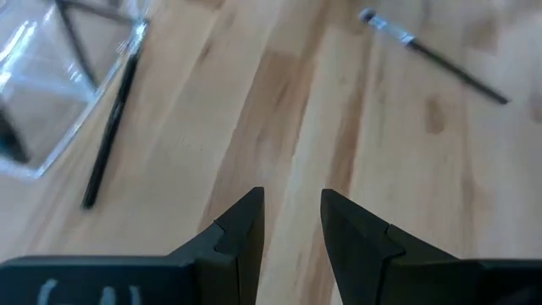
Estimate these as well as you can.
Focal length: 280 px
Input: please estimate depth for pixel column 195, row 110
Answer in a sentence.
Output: The camera is separated from pixel column 195, row 110 by 190 mm.
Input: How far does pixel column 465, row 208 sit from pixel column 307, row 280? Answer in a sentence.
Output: The distance of pixel column 307, row 280 from pixel column 465, row 208 is about 135 mm.
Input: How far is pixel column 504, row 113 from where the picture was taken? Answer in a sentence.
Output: Along the camera's viewing axis, pixel column 504, row 113 is 250 mm out.
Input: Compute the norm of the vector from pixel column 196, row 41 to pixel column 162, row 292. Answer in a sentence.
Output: The segment joining pixel column 196, row 41 and pixel column 162, row 292 has a length of 209 mm.
